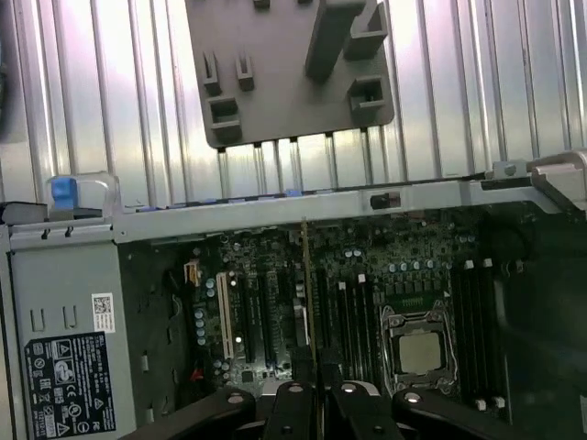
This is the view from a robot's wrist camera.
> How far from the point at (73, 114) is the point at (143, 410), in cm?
31.4cm
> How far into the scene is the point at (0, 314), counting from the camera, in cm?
22.2cm
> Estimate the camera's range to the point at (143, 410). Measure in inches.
9.6in
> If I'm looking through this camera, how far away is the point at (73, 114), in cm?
38.7cm
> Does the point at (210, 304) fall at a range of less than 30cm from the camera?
no
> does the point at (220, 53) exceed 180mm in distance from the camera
yes
